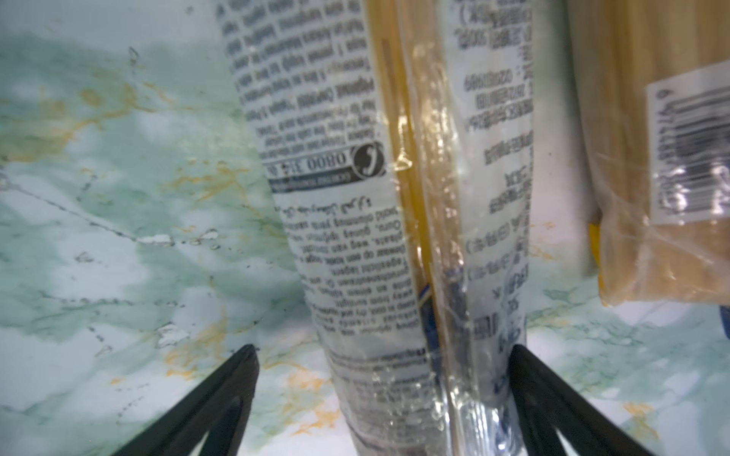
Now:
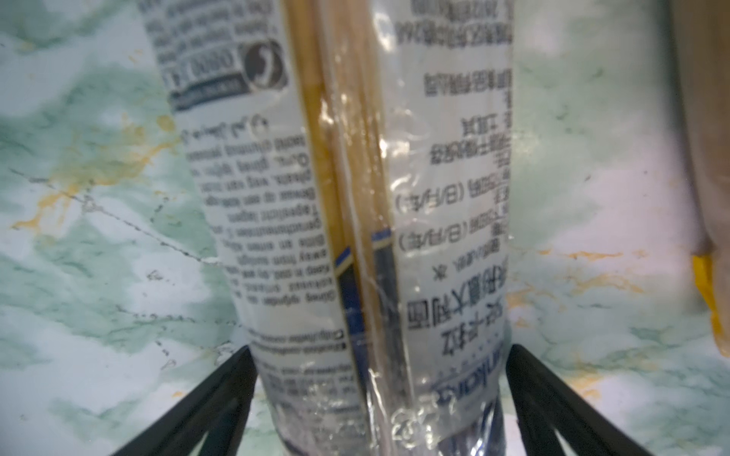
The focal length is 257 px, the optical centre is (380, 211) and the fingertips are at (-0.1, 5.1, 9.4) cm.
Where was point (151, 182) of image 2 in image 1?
[76, 159]
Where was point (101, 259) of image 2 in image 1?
[20, 242]
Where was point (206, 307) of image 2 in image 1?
[144, 288]
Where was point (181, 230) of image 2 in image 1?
[113, 209]
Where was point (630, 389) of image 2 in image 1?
[546, 344]
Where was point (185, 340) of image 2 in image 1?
[122, 324]
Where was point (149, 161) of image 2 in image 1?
[72, 136]
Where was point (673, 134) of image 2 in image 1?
[570, 122]
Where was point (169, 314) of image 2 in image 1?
[103, 298]
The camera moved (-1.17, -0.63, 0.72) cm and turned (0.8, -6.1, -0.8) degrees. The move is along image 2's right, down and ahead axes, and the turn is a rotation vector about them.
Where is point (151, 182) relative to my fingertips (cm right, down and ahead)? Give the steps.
In image 1: (76, 159)
Lens distortion: small, but non-square pixels can throw off triangulation
Depth by eye ≈ 8.1 cm
Right of the camera = (x - centre x) · depth / focal length = (151 - 380) · 8.1 / 257 = -7.2 cm
Down from the camera = (y - centre y) · depth / focal length = (182 - 211) · 8.1 / 257 = -0.9 cm
From the fingertips = (right, down, depth) - fingertips = (-7.2, -0.9, 8.1) - (-0.1, 5.1, 9.4) = (-7.1, -6.0, -1.3) cm
Would closing now pinch that exact spot? no
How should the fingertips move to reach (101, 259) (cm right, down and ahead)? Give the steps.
In image 1: (20, 242)
Lens distortion: small, but non-square pixels can throw off triangulation
Depth by eye ≈ 8.7 cm
Right of the camera = (x - centre x) · depth / focal length = (101 - 380) · 8.7 / 257 = -9.4 cm
Down from the camera = (y - centre y) · depth / focal length = (259 - 211) · 8.7 / 257 = 1.6 cm
From the fingertips = (right, down, depth) - fingertips = (-9.4, 1.6, 8.7) - (-0.1, 5.1, 9.4) = (-9.3, -3.5, -0.7) cm
Would closing now pinch that exact spot? no
